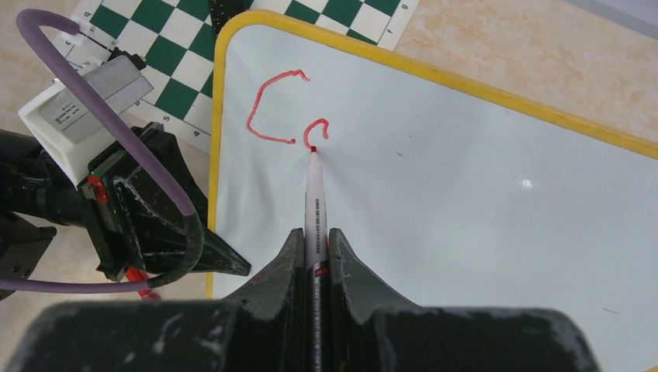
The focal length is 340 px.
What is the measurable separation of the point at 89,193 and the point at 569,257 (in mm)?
292

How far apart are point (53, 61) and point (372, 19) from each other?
0.34 meters

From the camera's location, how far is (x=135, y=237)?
0.23 m

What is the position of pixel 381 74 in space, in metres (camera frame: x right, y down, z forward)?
(0.024, -0.054, 0.157)

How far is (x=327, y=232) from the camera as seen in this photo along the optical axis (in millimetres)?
128

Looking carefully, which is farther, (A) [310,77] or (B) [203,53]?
(B) [203,53]

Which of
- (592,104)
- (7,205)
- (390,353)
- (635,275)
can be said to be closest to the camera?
(390,353)

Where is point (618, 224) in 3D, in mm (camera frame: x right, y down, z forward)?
(158, 20, 181)

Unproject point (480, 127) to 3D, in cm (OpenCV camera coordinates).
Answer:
(7.4, -3.0, 16.4)

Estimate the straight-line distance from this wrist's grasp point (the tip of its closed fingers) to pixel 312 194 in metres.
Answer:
0.02

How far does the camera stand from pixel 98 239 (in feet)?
0.74

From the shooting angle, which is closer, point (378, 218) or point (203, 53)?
point (378, 218)

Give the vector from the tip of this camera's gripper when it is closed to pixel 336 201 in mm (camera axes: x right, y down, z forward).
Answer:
(8, -12, 62)

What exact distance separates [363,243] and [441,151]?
0.09 metres

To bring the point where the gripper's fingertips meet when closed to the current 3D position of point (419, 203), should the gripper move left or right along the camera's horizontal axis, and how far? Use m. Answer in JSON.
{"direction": "right", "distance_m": 0.057}

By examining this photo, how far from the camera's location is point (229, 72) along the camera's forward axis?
0.557 feet

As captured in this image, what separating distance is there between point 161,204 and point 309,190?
12.2 cm

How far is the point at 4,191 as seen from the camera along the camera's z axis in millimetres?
221

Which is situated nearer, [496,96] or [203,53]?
[496,96]

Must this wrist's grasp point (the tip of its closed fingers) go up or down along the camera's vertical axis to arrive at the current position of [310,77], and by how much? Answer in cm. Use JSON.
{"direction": "up", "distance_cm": 7.5}

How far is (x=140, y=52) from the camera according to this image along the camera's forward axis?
1.209 feet

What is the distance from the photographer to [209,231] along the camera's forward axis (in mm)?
251

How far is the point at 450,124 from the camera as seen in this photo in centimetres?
16.6

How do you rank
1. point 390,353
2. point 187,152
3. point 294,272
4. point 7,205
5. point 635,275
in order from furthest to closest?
point 187,152 > point 7,205 > point 635,275 > point 294,272 > point 390,353

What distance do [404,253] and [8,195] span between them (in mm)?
270

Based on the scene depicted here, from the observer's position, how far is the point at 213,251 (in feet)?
0.83

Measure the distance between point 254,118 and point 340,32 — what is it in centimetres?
25.3
